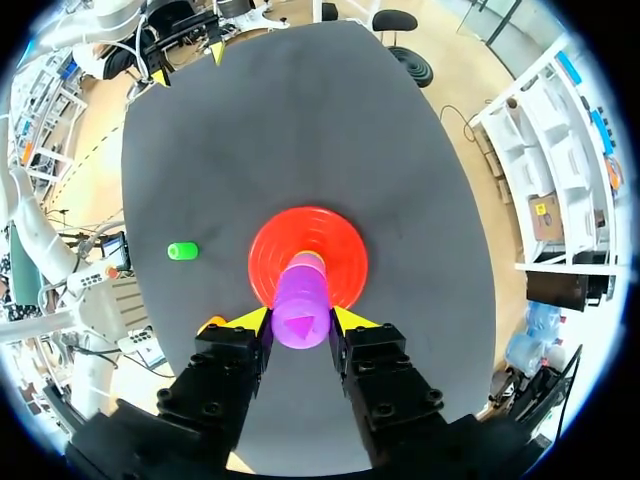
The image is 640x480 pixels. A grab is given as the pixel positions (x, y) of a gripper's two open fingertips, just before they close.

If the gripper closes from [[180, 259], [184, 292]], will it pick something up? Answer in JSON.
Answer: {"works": false, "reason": "finger_hits_object"}

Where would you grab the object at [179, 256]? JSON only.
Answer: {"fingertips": [[184, 236], [185, 265]]}

